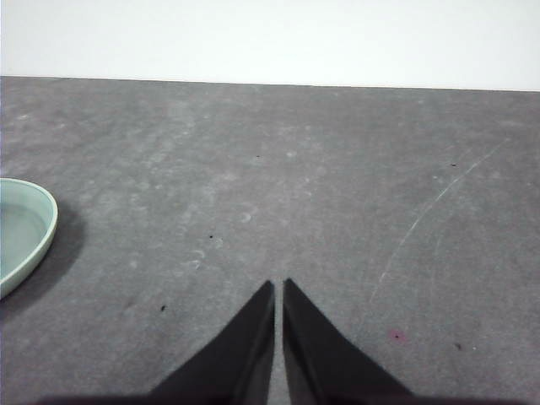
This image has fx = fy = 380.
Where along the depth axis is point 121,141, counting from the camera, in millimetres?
around 497 millimetres
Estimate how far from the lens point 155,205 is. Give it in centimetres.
around 37.3 centimetres
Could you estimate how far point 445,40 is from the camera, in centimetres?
around 62.7 centimetres
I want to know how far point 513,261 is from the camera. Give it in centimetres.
around 30.5 centimetres
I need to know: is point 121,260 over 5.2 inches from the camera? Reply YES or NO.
YES
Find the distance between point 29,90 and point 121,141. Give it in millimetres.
around 315 millimetres
